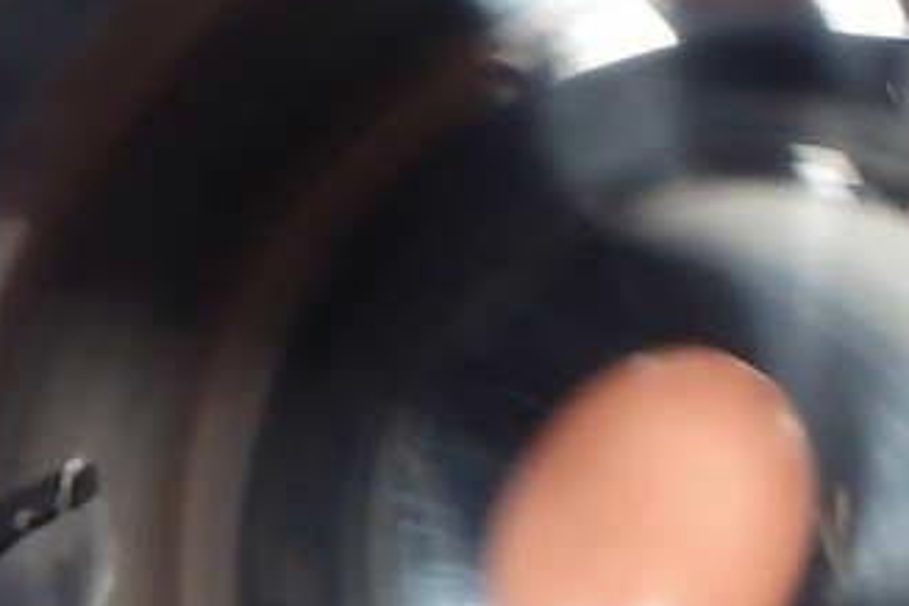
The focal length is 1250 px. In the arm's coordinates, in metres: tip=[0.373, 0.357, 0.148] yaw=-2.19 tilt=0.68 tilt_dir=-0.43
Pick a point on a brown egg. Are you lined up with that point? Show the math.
Brown egg: at (654, 523)
Where the gripper would land, going straight down: (572, 529)
Offset right in the picture ~ 0.011 m
Offset up in the picture ~ 0.000 m
Picture right, in the arm's axes = (cos(yaw), sin(yaw)) = (cos(-2.19), sin(-2.19)) = (-0.580, -0.814)
Picture up, in the arm's axes = (-sin(yaw), cos(yaw)) = (0.814, -0.580)
Move = offset right * picture right + offset up * picture up = 0.011 * (-0.580, -0.814) + 0.000 * (0.814, -0.580) = (-0.006, -0.009) m
Goal = tip + move = (0.373, 0.357) + (-0.006, -0.009) = (0.367, 0.348) m
Length of the move = sqrt((-0.006)**2 + (-0.009)**2) = 0.011 m
Lined up (within 0.02 m)? 0.011 < 0.02, so yes
